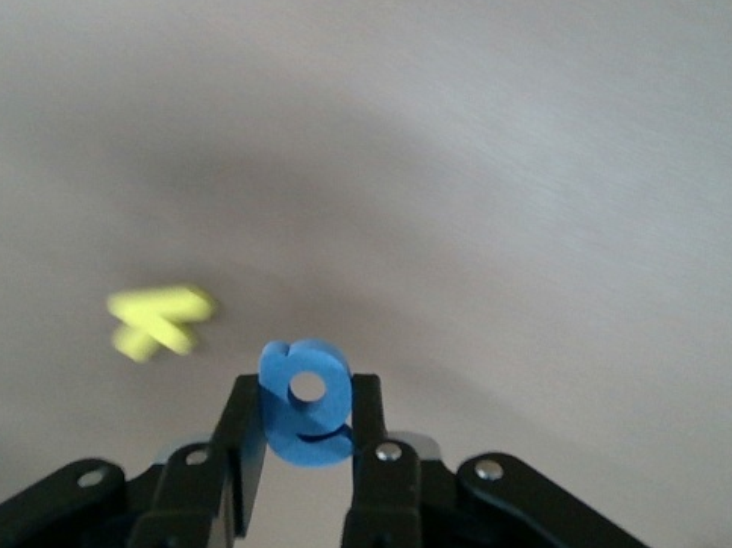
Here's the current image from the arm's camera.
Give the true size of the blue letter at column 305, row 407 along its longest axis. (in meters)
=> around 0.032 m
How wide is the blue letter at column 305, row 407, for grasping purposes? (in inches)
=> around 0.9 in
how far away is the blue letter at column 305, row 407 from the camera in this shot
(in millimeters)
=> around 149 mm
